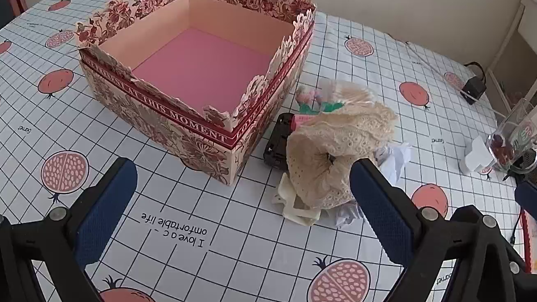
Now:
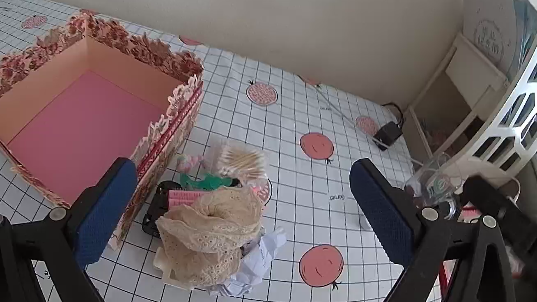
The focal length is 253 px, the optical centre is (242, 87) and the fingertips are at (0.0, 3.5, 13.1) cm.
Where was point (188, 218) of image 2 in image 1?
[330, 119]
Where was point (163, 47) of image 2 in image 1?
out of view
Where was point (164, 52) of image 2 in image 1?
out of view
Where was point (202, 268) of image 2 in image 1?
[341, 178]
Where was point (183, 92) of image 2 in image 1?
[303, 22]
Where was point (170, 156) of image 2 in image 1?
[286, 92]
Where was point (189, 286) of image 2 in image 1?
[315, 214]
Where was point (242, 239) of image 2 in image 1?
[383, 138]
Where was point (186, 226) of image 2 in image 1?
[330, 125]
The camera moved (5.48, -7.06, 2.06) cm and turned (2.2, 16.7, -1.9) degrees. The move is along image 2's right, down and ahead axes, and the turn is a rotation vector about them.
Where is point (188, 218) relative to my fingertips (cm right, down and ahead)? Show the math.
Same point in image 1: (330, 119)
Lens distortion: too large to triangulate
Depth by eye: about 18.1 cm
Right of the camera: about -4.4 cm
Down from the camera: about 10.5 cm
From the fingertips = (right, down, depth) - fingertips = (-4.4, 10.5, 18.1) - (0.0, 3.5, 13.1) = (-4.4, 7.0, 5.0) cm
Is that point where the fingertips would close? no
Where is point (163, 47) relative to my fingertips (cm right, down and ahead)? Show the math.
Same point in image 1: out of view, so can't triangulate
Depth by eye: about 32.7 cm
Right of the camera: about -10.7 cm
Down from the camera: about -5.4 cm
From the fingertips = (right, down, depth) - fingertips = (-10.7, -5.4, 32.7) - (0.0, 3.5, 13.1) = (-10.7, -8.9, 19.6) cm
Is that point where the fingertips would close? no
